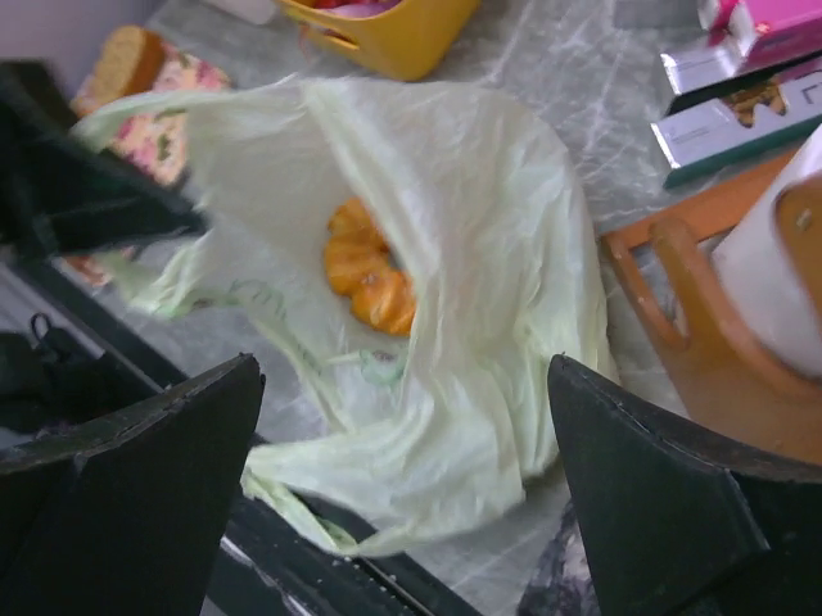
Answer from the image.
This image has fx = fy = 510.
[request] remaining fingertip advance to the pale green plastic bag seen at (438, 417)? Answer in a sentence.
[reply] The forward offset of the pale green plastic bag from the gripper's fingertips along the gripper's axis is 7.8 centimetres.
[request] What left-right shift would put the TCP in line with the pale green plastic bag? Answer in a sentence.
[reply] For the fingers to line up with the pale green plastic bag, the hand should shift 1.7 centimetres to the right.
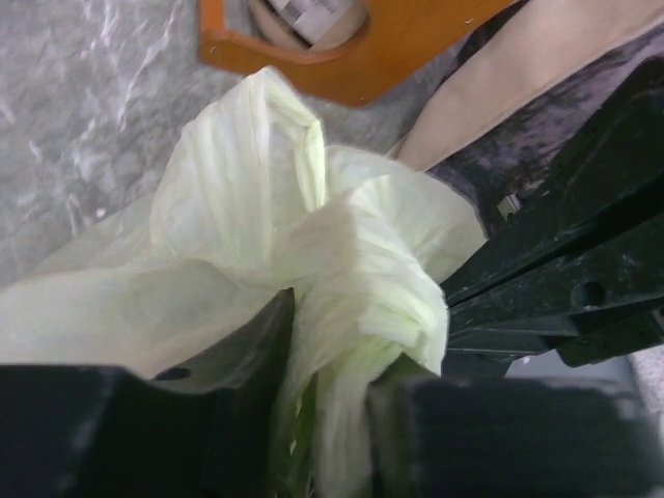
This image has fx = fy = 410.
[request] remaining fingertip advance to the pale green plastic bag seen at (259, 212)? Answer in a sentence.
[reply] The forward offset of the pale green plastic bag from the gripper's fingertips along the gripper's axis is 4.0 centimetres.
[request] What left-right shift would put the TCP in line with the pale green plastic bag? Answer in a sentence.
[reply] For the fingers to line up with the pale green plastic bag, the hand should shift 2.4 centimetres to the left.
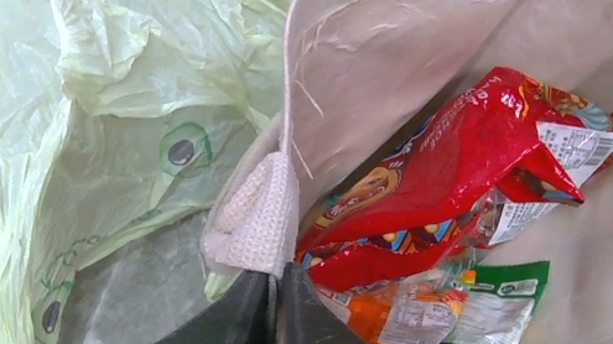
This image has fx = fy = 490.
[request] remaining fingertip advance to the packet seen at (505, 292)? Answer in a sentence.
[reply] The forward offset of the packet seen at (505, 292) from the gripper's fingertips along the gripper's axis is 10.6 centimetres.
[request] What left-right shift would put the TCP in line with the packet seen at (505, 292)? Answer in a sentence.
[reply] For the fingers to line up with the packet seen at (505, 292), the hand should shift 16.1 centimetres to the right.
